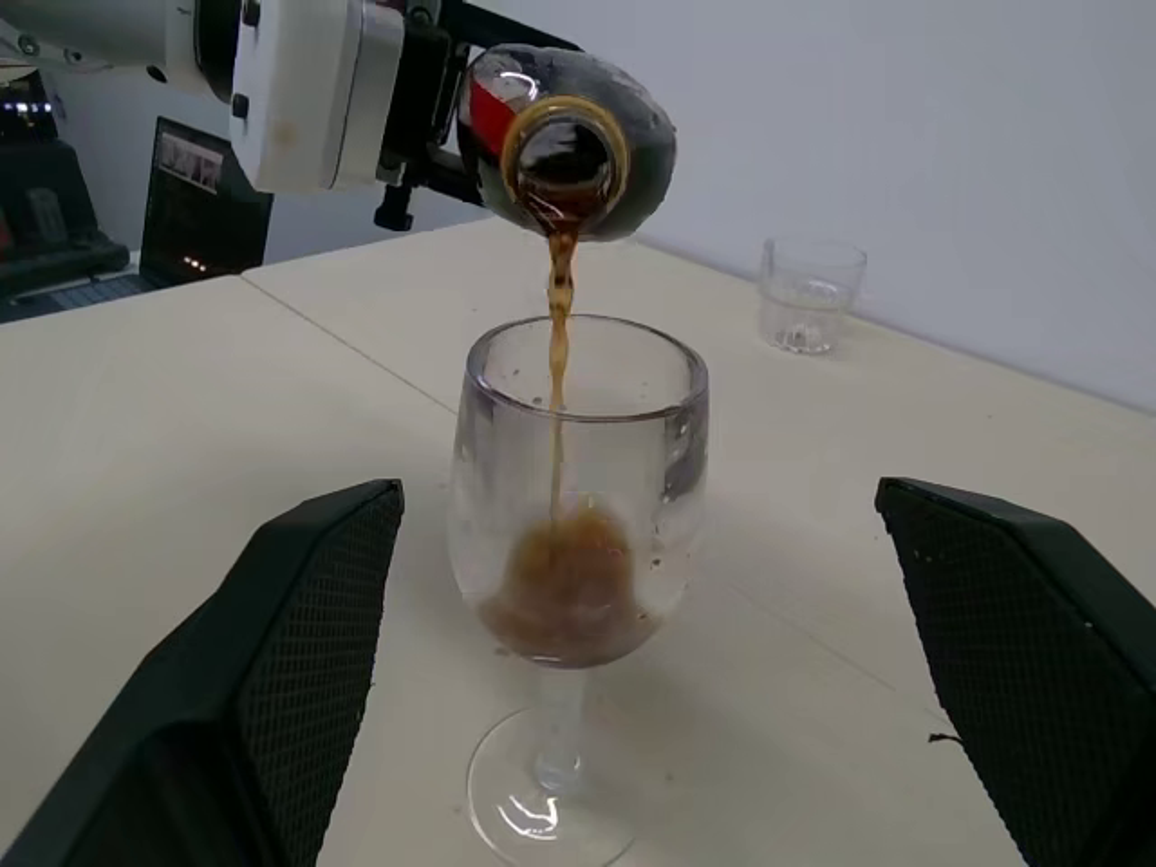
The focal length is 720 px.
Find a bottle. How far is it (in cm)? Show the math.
Pixel: (528, 139)
Endpoints: (457, 127), (675, 160)
Apparent size = √((675 - 457)² + (160 - 127)²) = 220 px
True size ≈ 5.2 cm
Depth = focal length × true size / apparent size = 720 × 5.2 / 220 = 17.0 cm
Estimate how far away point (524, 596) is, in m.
0.18
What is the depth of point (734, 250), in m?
0.72
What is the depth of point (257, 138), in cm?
18.6
